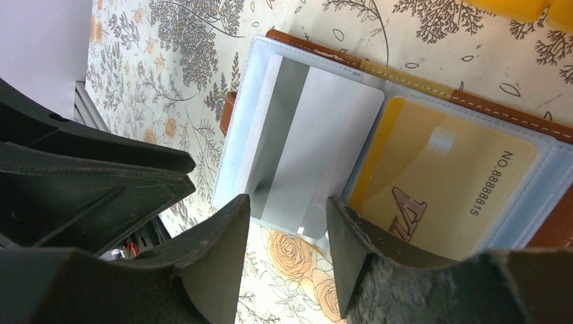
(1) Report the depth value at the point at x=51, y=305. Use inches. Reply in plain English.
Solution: The camera sees the point at x=51, y=305 at a depth of 1.2 in.
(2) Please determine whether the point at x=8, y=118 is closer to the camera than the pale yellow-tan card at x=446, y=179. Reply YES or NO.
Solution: NO
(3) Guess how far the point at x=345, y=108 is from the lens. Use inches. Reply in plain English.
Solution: The point at x=345, y=108 lies at roughly 5.1 in from the camera.
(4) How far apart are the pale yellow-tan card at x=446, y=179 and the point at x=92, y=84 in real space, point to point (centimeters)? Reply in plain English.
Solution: Measured point to point, the pale yellow-tan card at x=446, y=179 and the point at x=92, y=84 are 50.8 cm apart.
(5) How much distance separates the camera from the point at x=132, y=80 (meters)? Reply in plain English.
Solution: In this image, the depth of the point at x=132, y=80 is roughly 0.336 m.
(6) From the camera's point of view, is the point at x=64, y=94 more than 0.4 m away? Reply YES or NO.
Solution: YES
